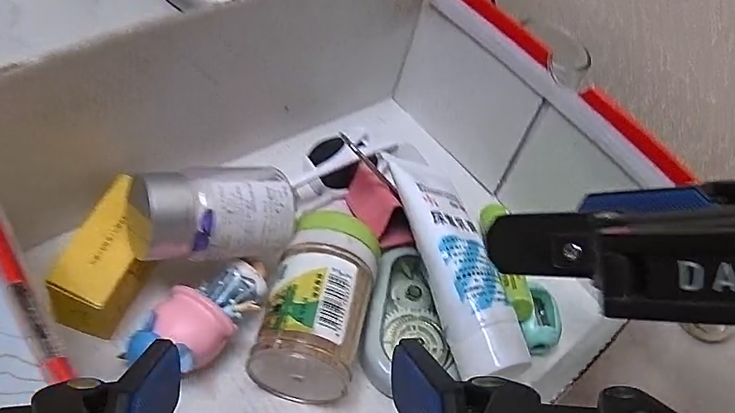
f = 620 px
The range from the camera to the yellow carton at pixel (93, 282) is 263 mm.
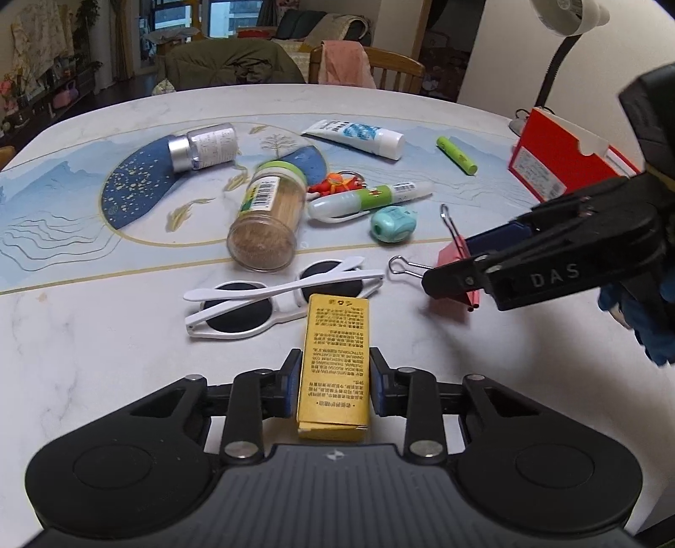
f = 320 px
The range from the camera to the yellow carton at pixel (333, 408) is 124 mm.
